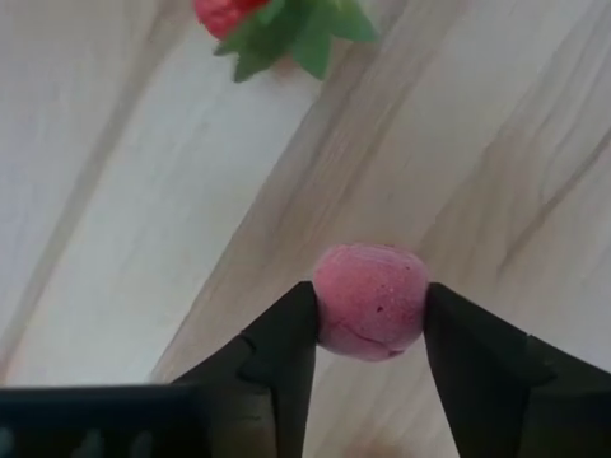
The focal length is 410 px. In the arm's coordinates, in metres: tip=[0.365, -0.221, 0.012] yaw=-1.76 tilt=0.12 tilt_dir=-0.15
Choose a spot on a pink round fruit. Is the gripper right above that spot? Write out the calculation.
Pink round fruit: pixel (369, 302)
Spot straight below the gripper: (375, 305)
Error right in the image ≈ -0.002 m
Error up in the image ≈ 0.006 m
Image right, in the arm's axes = (cos(yaw), sin(yaw)) = (cos(-1.76), sin(-1.76)) = (-0.188, -0.982)
Image up, in the arm's axes = (-sin(yaw), cos(yaw)) = (0.982, -0.188)
Move = error right × image right + error up × image up = -0.002 × (-0.188, -0.982) + 0.006 × (0.982, -0.188) = (0.006, 0.001) m
Target = tip + move = (0.365, -0.221) + (0.006, 0.001) = (0.371, -0.220) m
Length of the move = √(0.006² + 0.001²) = 0.006 m
Lined up (within 0.02 m)? 0.006 < 0.02, so yes
